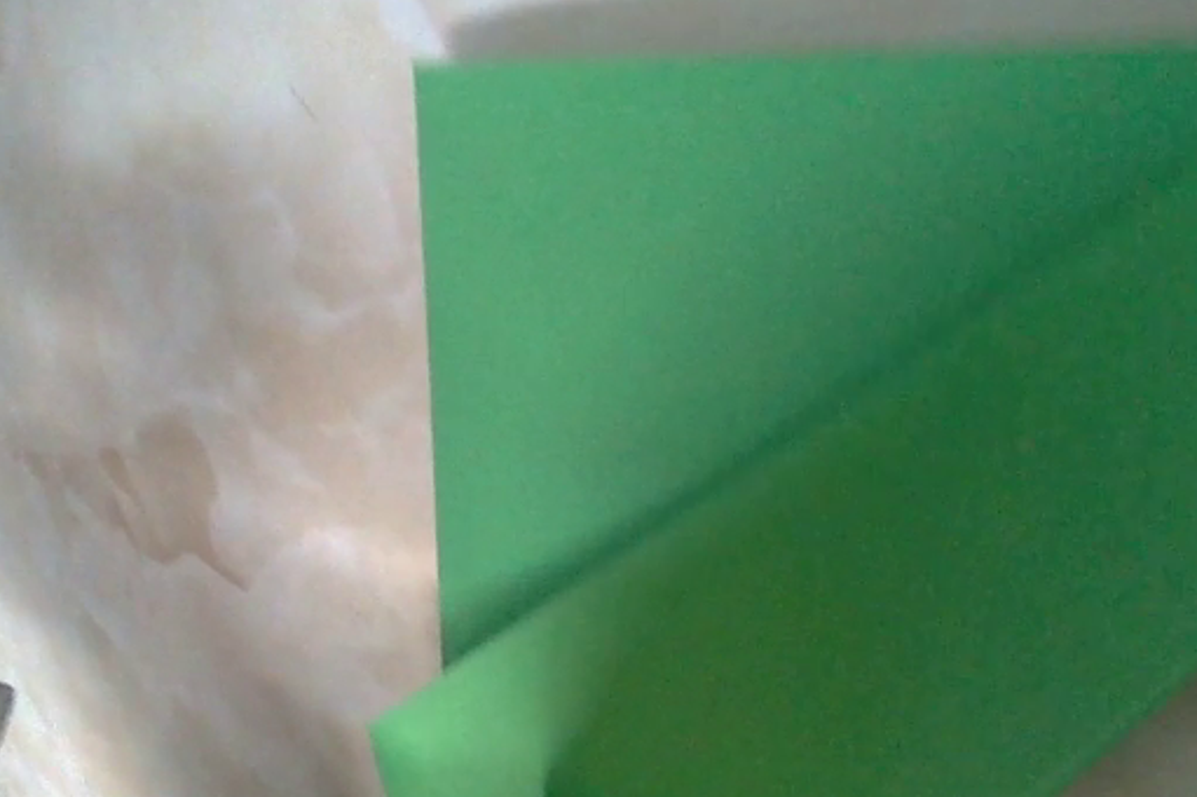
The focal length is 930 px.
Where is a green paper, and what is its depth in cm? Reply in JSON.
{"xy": [846, 666], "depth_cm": 7.1}
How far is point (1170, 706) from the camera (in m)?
0.063
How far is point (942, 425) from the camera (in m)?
0.065
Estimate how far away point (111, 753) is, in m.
0.209
